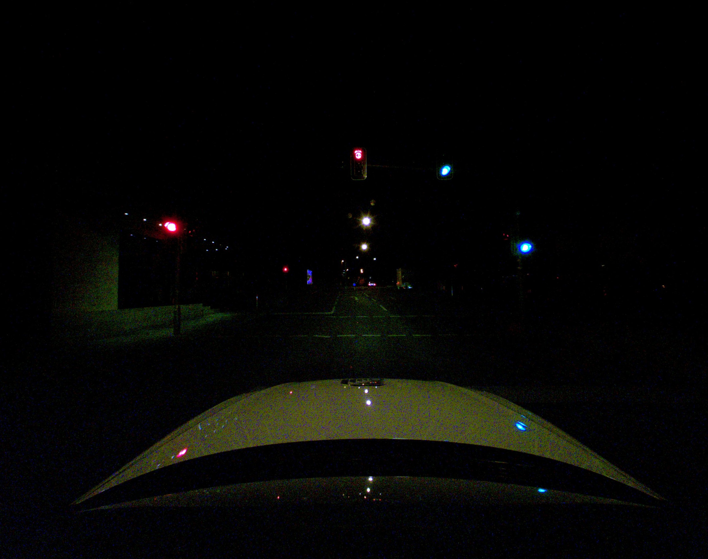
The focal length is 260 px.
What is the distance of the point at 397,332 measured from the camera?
25.6 ft

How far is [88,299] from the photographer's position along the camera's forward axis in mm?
6527

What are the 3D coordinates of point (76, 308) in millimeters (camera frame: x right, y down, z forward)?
(-6676, 705, 6250)

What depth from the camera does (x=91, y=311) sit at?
6.63 metres

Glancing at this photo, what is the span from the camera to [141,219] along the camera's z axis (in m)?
7.17

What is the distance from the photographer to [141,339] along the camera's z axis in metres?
6.77

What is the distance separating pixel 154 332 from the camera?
7627mm

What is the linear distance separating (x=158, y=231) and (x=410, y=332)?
343 inches

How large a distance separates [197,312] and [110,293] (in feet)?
12.5

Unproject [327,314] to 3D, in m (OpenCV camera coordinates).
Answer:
(-1.41, 1.65, 11.97)

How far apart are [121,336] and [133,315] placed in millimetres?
850

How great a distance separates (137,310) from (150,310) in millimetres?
490

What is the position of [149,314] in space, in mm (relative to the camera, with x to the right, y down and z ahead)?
(-6629, 1146, 8390)

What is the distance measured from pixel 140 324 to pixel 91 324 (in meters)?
1.50

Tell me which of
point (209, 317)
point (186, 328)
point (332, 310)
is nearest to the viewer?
point (186, 328)

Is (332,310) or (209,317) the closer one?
(209,317)

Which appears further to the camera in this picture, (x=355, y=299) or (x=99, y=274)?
(x=355, y=299)

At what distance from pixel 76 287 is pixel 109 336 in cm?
151

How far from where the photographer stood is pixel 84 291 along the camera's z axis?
6.46 m

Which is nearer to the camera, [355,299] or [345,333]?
[345,333]

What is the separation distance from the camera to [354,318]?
35.4 feet

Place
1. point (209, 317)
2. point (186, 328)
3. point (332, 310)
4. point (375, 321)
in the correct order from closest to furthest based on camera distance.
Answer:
1. point (186, 328)
2. point (375, 321)
3. point (209, 317)
4. point (332, 310)

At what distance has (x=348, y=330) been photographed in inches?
318
